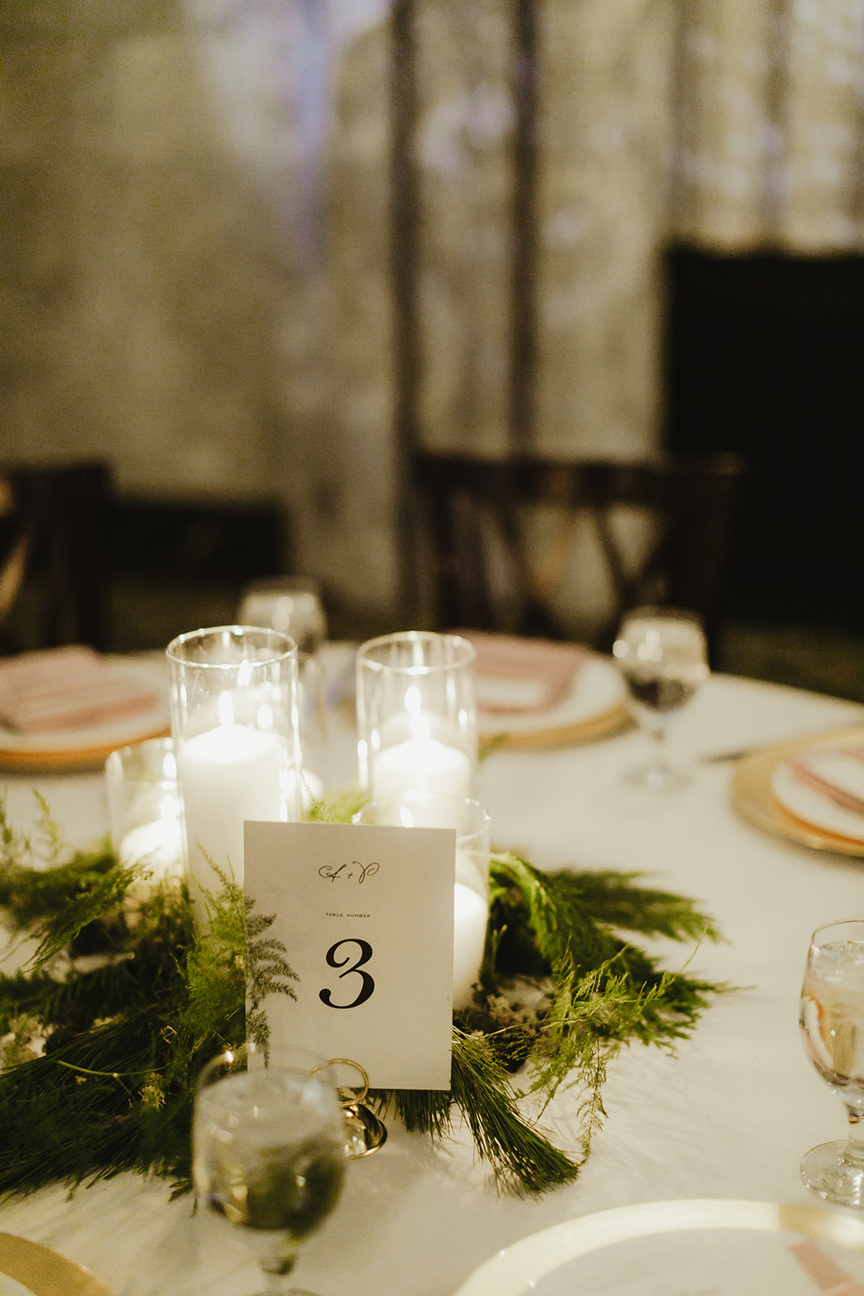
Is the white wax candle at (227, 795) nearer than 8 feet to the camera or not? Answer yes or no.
Yes.
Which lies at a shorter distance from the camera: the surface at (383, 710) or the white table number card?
white table number card
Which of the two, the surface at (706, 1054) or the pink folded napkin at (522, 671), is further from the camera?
pink folded napkin at (522, 671)
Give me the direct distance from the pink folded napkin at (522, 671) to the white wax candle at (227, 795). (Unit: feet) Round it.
2
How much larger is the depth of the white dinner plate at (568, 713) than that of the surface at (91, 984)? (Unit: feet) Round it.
2
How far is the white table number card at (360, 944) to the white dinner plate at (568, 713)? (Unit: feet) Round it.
2
